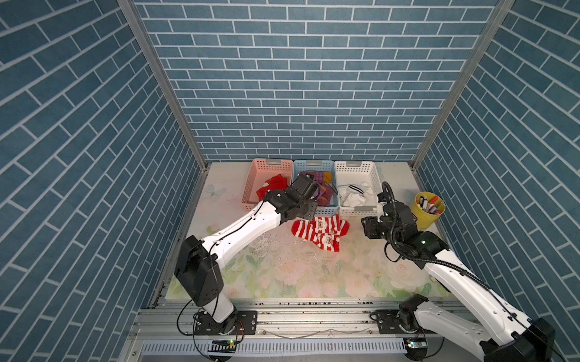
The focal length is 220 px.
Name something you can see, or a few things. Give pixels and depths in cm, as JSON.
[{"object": "white sock front", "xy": [362, 188], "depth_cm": 107.3}, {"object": "white sock black stripes", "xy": [356, 196], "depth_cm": 100.5}, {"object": "yellow pen cup", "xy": [428, 207], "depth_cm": 92.4}]
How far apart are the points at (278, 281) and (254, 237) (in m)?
0.411
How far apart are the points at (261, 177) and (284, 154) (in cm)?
17.6
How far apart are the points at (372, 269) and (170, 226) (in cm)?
86.6
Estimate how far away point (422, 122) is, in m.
1.066
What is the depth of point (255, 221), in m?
0.513
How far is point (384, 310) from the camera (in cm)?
77.4
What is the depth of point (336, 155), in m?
1.229
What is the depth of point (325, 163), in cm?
114.3
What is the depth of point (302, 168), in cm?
116.6
